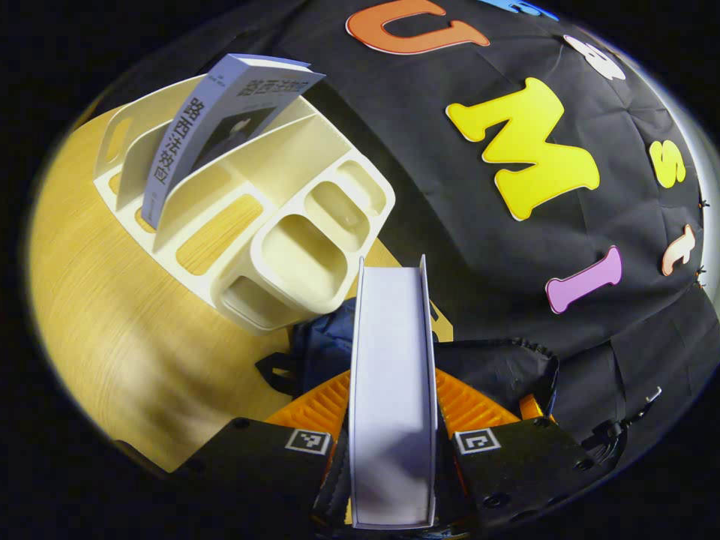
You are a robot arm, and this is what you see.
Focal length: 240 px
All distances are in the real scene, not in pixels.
Q: Distance between the spot at x=241, y=294 and the spot at x=476, y=214 please
A: 51.2 cm
Q: Could you work out the distance between the spot at x=304, y=202 and the spot at x=445, y=218?
A: 39.7 cm
Q: The spot at x=291, y=113 or the spot at x=284, y=169, farther from camera?
A: the spot at x=284, y=169
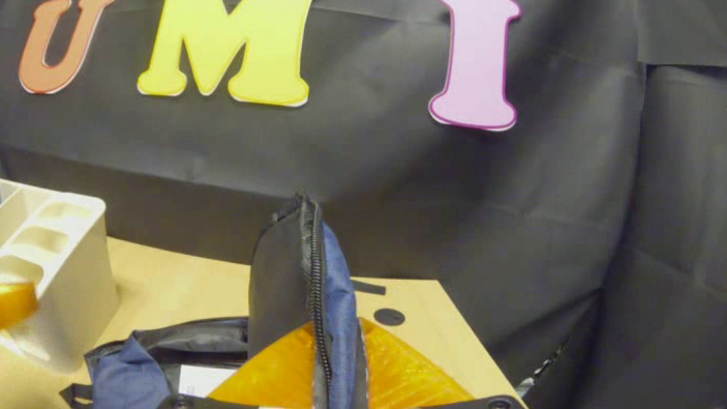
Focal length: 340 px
Q: Distance between the spot at x=571, y=45 and the spot at x=120, y=310 please
A: 98.1 cm
Q: Could you work out the distance between the spot at x=297, y=356 and the spot at x=343, y=232?
A: 53.6 cm
Q: The spot at x=343, y=232 or the spot at x=134, y=353, farther from camera?
A: the spot at x=343, y=232
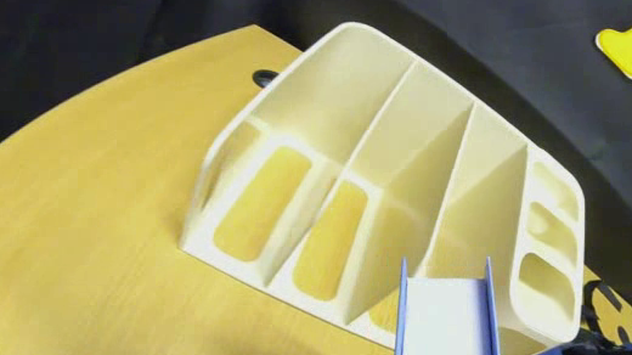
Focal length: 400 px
Q: Distance between the spot at x=601, y=82 and the spot at x=447, y=26 please
A: 26.0 cm
Q: Could you work out the distance between the spot at x=593, y=226 and the spot at x=212, y=11?
A: 88.5 cm
Q: The spot at x=338, y=255 or the spot at x=593, y=226, farther from camera?
A: the spot at x=593, y=226
